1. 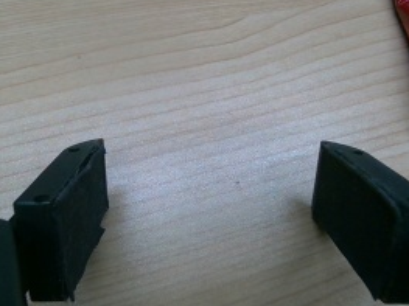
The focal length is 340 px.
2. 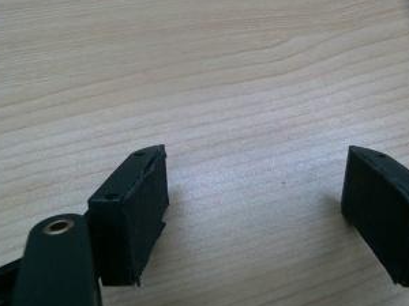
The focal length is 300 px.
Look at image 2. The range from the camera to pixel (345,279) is 9 centimetres.
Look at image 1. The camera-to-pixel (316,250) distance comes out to 10 centimetres.
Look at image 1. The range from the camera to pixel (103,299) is 9 centimetres.
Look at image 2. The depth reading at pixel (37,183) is 11 centimetres.
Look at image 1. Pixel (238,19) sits 15 centimetres from the camera.
